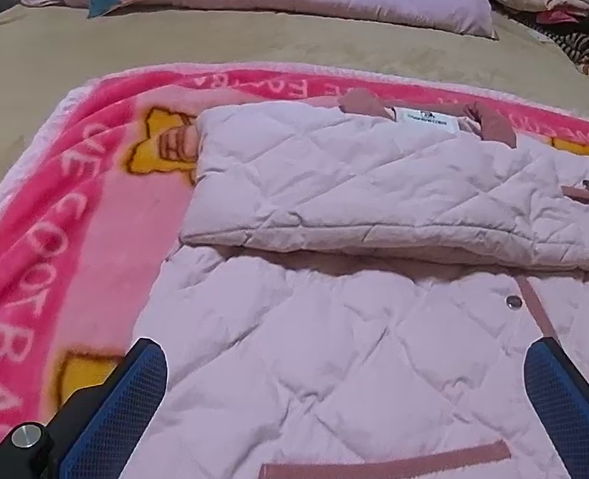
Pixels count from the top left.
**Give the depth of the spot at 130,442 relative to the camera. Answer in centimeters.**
It's about 9 cm away.

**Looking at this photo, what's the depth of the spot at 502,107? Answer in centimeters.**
Around 68 cm.

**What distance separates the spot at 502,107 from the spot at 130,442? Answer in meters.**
I get 0.77 m.

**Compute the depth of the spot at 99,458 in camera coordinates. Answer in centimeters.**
Looks like 8 cm.

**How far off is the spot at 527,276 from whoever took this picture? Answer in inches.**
The spot at 527,276 sits about 14 in away.

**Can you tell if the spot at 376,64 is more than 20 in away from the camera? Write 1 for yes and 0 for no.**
1

